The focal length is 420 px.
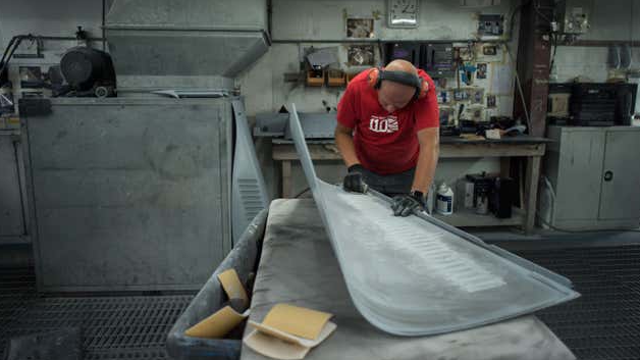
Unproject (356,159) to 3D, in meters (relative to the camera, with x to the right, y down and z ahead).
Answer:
(0.18, -0.10, 2.03)

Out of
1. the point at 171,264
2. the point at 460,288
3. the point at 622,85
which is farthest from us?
the point at 622,85

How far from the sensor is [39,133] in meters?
2.36

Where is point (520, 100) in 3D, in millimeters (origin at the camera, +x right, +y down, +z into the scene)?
(1894, -752, 3931)

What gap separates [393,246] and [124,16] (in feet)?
6.88

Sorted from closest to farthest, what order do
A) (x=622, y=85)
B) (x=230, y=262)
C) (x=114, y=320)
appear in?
(x=230, y=262)
(x=114, y=320)
(x=622, y=85)

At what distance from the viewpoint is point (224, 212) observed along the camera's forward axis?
2502 millimetres

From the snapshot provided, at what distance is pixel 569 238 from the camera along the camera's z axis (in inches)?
142

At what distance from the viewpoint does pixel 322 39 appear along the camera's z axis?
3739 millimetres

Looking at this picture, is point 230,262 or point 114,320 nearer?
point 230,262

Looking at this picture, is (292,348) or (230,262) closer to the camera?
(292,348)

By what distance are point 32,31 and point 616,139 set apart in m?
5.05

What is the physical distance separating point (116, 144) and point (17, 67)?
1905 millimetres

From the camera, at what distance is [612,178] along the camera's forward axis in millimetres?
3687

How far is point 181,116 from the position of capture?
7.92ft

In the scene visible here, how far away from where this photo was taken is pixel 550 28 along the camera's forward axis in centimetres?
362

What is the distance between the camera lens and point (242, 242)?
1.16 metres

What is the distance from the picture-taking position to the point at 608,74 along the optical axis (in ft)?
13.2

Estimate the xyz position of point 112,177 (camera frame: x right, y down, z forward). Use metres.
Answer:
(-1.20, -0.01, 2.42)

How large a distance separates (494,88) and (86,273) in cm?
370

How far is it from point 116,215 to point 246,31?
4.33 feet

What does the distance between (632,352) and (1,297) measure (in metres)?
3.21

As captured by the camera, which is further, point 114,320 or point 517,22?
point 517,22
